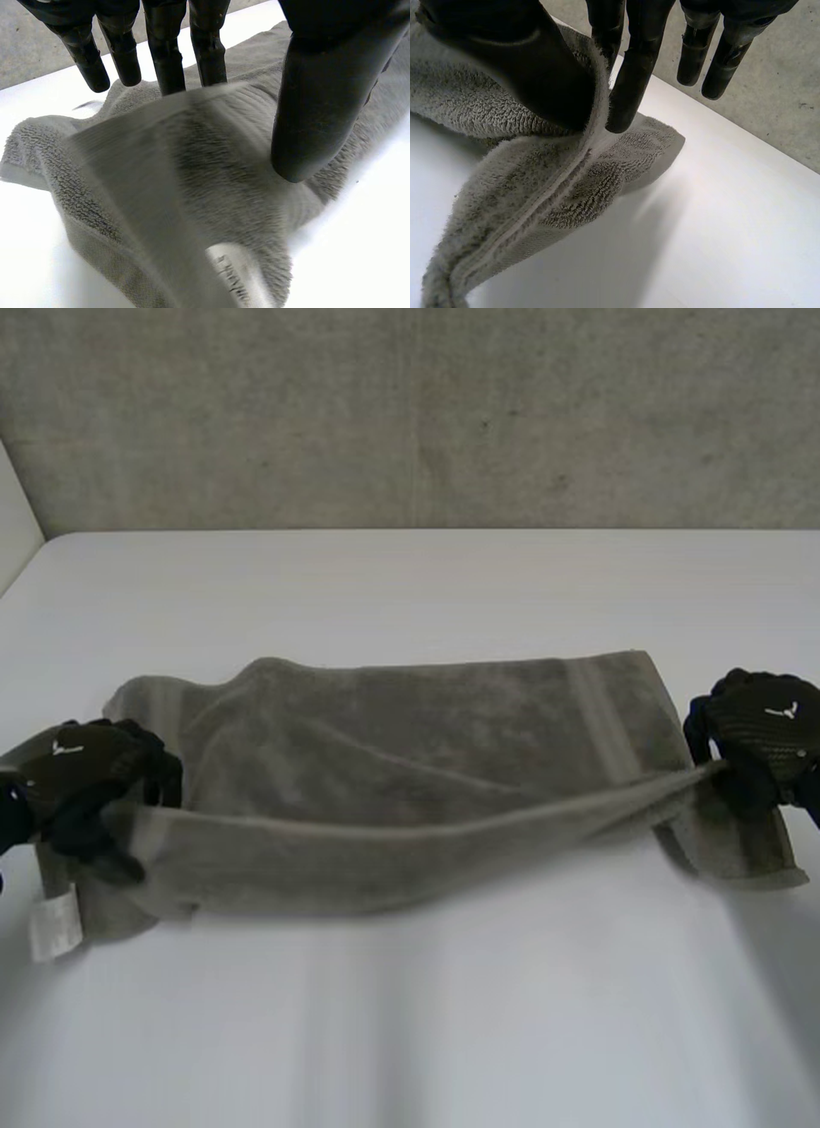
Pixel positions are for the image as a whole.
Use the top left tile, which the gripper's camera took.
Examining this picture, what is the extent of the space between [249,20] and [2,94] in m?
0.67

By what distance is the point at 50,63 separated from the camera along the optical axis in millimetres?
590

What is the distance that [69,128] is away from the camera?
0.27 meters

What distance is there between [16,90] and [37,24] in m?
0.15

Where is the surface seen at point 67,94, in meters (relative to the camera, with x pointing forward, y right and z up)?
(0.515, -0.286, 0.128)

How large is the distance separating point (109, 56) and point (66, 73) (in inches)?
4.49

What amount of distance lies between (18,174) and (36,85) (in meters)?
0.40

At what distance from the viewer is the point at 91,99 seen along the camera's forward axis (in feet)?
1.61

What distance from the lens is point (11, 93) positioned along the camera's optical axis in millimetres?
529

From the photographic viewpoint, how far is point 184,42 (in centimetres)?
66.1

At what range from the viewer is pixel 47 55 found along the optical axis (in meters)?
0.58

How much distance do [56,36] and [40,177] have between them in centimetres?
49.6

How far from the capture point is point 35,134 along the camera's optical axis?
9.04 inches

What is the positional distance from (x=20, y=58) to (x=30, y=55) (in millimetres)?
23

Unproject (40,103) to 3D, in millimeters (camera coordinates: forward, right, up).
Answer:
(493, -326, 104)

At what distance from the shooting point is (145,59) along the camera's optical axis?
1.944ft

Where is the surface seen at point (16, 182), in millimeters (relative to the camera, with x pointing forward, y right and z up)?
(243, -185, -25)

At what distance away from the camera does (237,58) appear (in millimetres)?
426
